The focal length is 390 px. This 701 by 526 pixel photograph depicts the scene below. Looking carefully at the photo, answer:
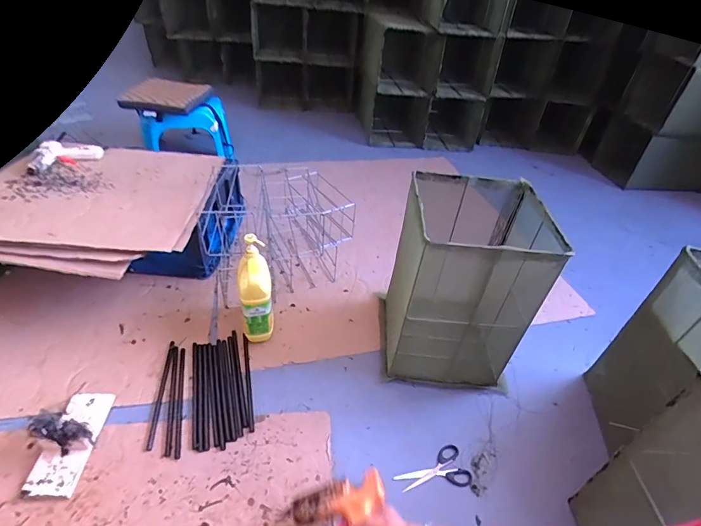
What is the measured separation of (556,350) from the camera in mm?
1050

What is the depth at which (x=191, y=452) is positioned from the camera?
0.771 metres

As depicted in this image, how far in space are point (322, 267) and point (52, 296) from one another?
731 millimetres

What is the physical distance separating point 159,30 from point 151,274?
1.984 m

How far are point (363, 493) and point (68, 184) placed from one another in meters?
1.078

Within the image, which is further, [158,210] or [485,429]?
[158,210]

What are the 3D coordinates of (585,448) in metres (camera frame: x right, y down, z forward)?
(0.501, 0.395, 0.833)

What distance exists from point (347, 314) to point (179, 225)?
496mm

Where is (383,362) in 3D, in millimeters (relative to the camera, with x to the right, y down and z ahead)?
(80, 242, 953)

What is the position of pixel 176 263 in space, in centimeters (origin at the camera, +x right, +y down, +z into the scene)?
(-50.1, 0.3, 112.4)

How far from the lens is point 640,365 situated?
836 millimetres

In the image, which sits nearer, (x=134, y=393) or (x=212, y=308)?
(x=134, y=393)

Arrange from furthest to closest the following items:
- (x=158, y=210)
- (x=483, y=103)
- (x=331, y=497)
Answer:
(x=483, y=103)
(x=158, y=210)
(x=331, y=497)

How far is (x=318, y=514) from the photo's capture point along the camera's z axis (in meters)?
0.639

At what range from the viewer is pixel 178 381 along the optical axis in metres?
0.882

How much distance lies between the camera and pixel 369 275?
1196 mm

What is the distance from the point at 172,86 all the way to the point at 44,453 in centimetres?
128.2

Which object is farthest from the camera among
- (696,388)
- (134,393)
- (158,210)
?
(158,210)

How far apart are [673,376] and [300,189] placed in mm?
1054

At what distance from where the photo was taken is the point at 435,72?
5.658 ft

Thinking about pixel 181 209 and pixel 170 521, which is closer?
pixel 170 521

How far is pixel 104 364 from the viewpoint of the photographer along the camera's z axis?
906 millimetres

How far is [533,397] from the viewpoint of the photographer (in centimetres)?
92.8
